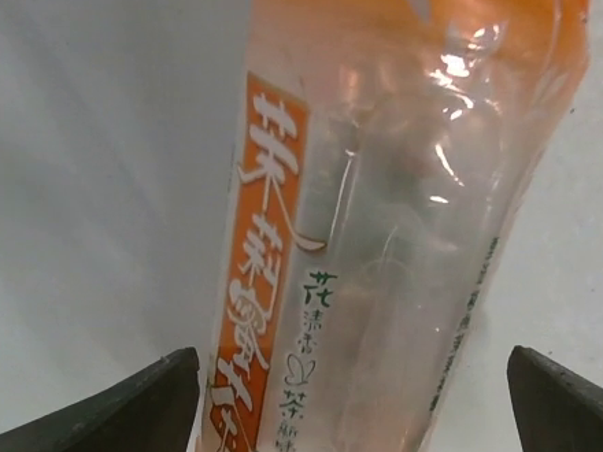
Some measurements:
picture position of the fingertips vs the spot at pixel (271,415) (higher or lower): Higher.
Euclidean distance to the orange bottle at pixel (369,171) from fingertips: 0.074 m.
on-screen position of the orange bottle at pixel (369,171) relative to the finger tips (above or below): Above.
